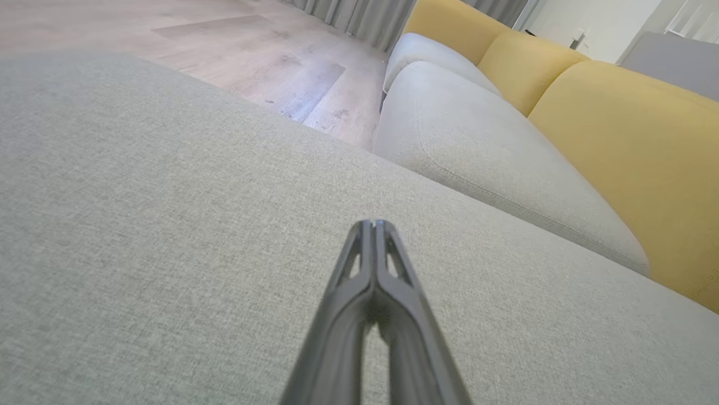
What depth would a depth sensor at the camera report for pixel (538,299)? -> 29.2 cm
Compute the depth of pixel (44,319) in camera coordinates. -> 14.4 cm
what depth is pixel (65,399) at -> 12.7 cm
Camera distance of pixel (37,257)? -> 16.2 cm
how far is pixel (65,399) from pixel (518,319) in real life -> 26.0 cm
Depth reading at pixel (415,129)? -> 73.7 cm
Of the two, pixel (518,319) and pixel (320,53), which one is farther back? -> pixel (320,53)
